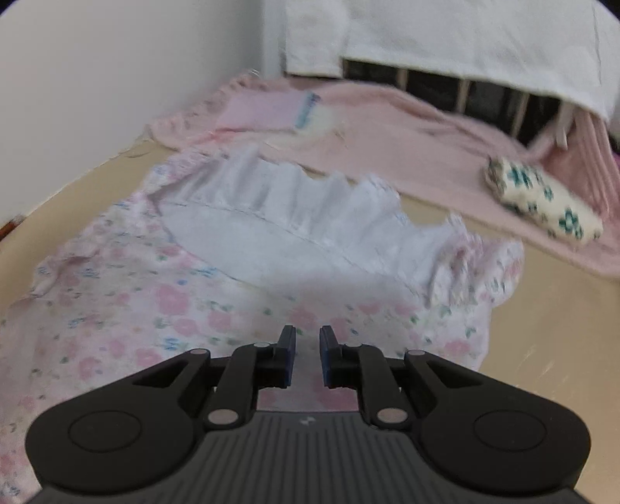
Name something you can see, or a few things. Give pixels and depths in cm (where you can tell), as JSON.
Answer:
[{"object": "folded pink cloth", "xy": [264, 112], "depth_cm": 38.8}, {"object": "pink blanket", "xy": [387, 116], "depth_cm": 45.3}, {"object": "white ruffled collar", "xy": [302, 217]}, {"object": "white wall", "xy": [97, 77], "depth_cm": 29.4}, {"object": "white towel", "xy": [465, 35]}, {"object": "tan mattress", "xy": [542, 310], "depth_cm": 19.5}]

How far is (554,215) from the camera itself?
0.771 ft

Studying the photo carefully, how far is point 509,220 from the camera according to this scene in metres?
0.270

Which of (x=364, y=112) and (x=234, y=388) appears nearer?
(x=234, y=388)

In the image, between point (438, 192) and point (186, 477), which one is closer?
point (186, 477)

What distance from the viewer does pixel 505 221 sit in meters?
0.270

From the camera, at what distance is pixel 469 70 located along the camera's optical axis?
360mm

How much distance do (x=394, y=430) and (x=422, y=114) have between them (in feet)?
1.804

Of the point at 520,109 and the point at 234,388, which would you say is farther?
the point at 520,109

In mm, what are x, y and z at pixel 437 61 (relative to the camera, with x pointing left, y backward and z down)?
(-226, -382, -358)

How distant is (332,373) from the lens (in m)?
0.089

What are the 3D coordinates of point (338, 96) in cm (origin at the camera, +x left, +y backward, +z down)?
(-5.2, -46.5, -30.6)

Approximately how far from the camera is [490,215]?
27.7 cm

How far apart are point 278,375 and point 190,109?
0.563 metres

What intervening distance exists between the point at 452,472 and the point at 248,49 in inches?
32.07

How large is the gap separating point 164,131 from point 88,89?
16.8cm

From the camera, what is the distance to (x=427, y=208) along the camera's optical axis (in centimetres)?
29.2

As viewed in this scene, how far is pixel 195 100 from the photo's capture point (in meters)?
0.515
